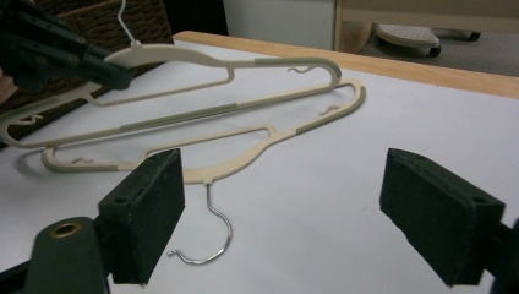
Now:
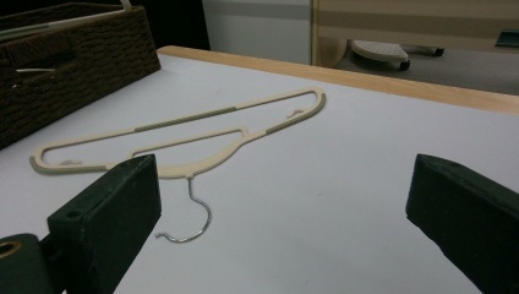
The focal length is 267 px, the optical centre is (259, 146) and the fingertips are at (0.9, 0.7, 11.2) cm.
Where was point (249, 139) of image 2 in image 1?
[277, 139]
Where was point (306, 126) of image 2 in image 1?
[343, 125]
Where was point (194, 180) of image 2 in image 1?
[213, 187]
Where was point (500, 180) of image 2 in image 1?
out of view
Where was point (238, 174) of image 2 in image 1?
[264, 181]
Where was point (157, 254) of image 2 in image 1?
[171, 277]
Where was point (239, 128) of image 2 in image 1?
[265, 125]
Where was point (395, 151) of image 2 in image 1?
[444, 153]
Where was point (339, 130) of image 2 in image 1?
[383, 130]
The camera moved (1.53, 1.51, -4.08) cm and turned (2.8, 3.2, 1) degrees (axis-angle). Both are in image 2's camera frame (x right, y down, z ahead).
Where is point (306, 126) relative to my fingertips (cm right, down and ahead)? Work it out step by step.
Same point in image 1: (343, 125)
Lens distortion: small
With the camera's turn undone = (343, 125) rotated by (-2.8, -3.2, -1) degrees = (326, 137)
Parallax in x = 326 - 306 = 20 px
Pixels from centre = 326 - 259 = 67 px
Depth = (focal length * move right - pixels from centre * move ahead) / parallax = (267 * 1.53 - 67 * (-4.08)) / 20 = (408.51 - (-273.36)) / 20 = 681.87 / 20 = 34.1 cm
Right of the camera = (x - centre x) * depth / focal length = (306 - 259) * 34.1 / 267 = 6.0 cm
Down from the camera = (y - centre y) * depth / focal length = (126 - 146) * 34.1 / 267 = -2.6 cm
Offset = (right, down, depth) - fingertips = (6.0, -2.6, 34.1) - (0.9, 0.7, 11.2) = (5.1, -3.3, 22.9) cm
Between the fingers? no
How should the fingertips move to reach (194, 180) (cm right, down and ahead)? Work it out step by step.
Same point in image 1: (213, 187)
Lens distortion: small
With the camera's turn undone = (213, 187) rotated by (-2.8, -3.2, -1) degrees = (198, 202)
Parallax in y = 202 - 180 = 22 px
Pixels from centre = 202 - 146 = 56 px
Depth = (focal length * move down - pixels from centre * move ahead) / parallax = (267 * 1.51 - 56 * (-4.08)) / 22 = (403.17 - (-228.48)) / 22 = 631.65 / 22 = 28.7 cm
Right of the camera = (x - centre x) * depth / focal length = (194 - 259) * 28.7 / 267 = -7.0 cm
Down from the camera = (y - centre y) * depth / focal length = (180 - 146) * 28.7 / 267 = 3.7 cm
Offset = (right, down, depth) - fingertips = (-7.0, 3.7, 28.7) - (0.9, 0.7, 11.2) = (-7.9, 3.0, 17.5) cm
Between the fingers? no
